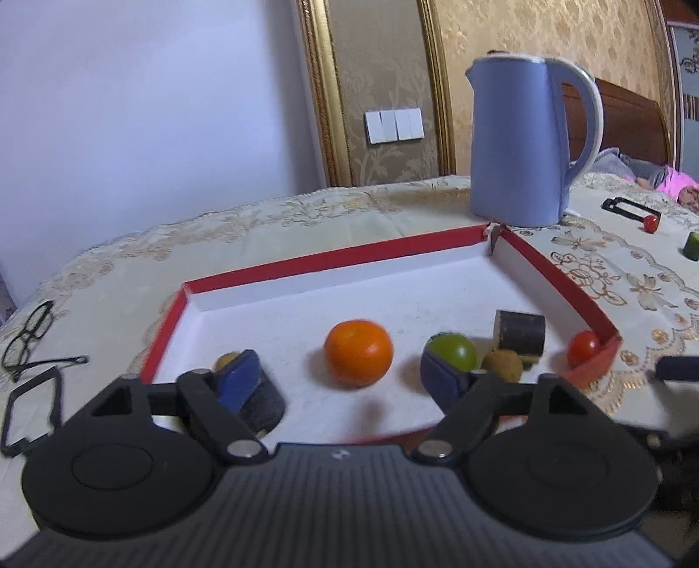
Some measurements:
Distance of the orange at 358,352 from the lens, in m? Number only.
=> 0.187
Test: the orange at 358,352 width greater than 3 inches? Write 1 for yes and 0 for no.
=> 0
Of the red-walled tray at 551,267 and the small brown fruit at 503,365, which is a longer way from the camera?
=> red-walled tray
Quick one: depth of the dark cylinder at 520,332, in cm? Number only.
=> 17.6
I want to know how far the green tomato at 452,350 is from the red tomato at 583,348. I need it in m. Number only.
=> 0.092
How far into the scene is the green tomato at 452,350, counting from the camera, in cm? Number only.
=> 17.7
